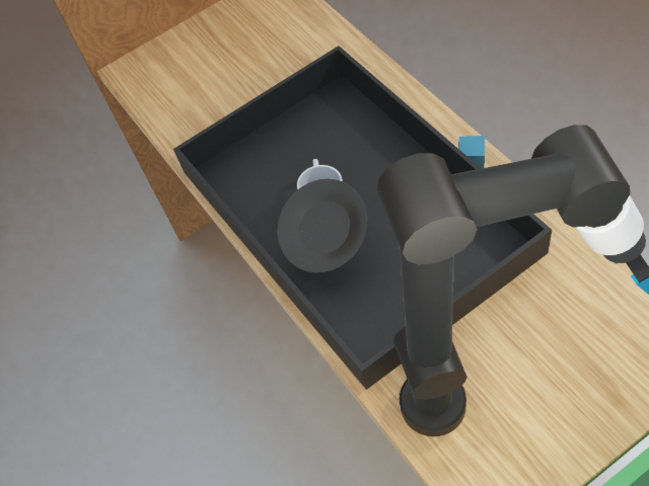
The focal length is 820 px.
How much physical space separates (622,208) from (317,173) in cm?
66.9

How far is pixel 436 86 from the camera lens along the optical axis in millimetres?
2598

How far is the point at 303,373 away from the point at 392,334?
79.0 cm

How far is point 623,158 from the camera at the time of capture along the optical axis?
234.9cm

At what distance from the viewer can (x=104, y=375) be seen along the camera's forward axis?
2200mm

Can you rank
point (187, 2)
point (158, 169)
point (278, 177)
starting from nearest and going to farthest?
point (278, 177) → point (187, 2) → point (158, 169)

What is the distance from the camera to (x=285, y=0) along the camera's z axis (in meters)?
1.873

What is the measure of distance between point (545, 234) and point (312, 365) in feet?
3.062

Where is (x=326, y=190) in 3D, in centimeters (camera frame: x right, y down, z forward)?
(0.3, -9.2, 143.9)

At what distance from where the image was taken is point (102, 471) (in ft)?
6.736

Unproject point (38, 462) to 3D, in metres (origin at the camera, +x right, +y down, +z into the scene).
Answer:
(-0.733, 0.562, 2.091)

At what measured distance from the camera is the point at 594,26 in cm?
264.4

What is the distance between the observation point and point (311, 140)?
163.1 centimetres

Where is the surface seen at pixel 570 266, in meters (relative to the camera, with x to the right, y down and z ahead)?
(0.421, 0.041, 1.400)

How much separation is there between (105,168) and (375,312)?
1.479 meters

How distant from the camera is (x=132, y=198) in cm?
252.1

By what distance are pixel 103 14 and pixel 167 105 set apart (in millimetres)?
239

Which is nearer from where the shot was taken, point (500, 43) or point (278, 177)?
point (278, 177)

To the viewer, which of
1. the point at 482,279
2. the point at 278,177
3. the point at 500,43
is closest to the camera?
the point at 482,279

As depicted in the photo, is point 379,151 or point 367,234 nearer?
point 367,234

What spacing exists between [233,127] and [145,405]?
881 millimetres

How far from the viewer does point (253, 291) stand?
89.75 inches

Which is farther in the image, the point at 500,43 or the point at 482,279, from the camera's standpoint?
the point at 500,43
